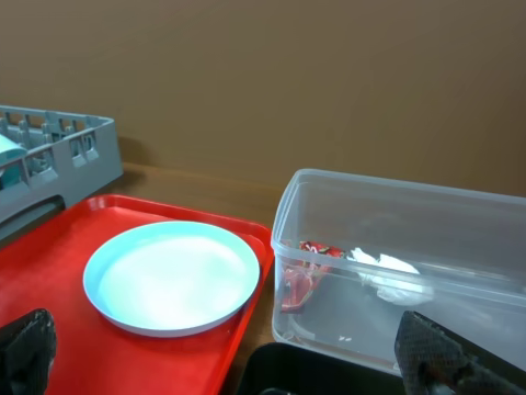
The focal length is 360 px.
(1) How far forward along the gripper's axis does the white napkin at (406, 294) sit relative to the gripper's fingertips, in millimeters? Roughly is fine.
Solution: Roughly 133 millimeters ahead of the tips.
(2) sideways move needed to align with the plate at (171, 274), in millimeters? Roughly is fine.
Solution: Roughly 62 millimeters left for the plate.
(3) Left or right: where is the white napkin relative to the jaws?
Solution: Right, as far as I can tell.
(4) How far is the plate in front of your fingers, counting only the gripper's forward direction, in millimeters? Roughly is fine.
Solution: About 252 millimeters.
